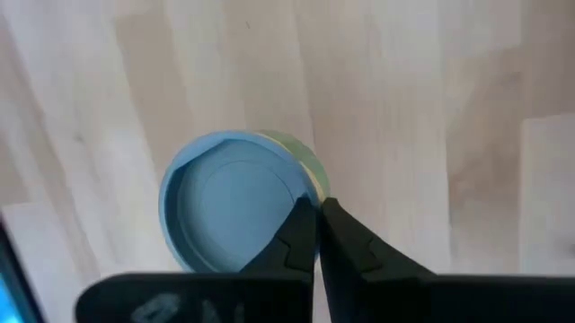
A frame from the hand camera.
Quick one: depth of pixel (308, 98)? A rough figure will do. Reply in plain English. 21 cm or so.
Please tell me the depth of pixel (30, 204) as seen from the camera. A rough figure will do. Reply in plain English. Roughly 28 cm.
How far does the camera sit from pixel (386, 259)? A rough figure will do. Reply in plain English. Roughly 6 cm from the viewpoint.
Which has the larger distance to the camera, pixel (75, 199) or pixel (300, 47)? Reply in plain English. Pixel (75, 199) is further away.
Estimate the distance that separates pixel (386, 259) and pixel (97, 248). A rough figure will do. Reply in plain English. Roughly 31 cm in a straight line.
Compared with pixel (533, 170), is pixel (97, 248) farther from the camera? Yes
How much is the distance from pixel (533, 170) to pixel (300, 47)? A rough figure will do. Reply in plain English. Close to 19 cm.
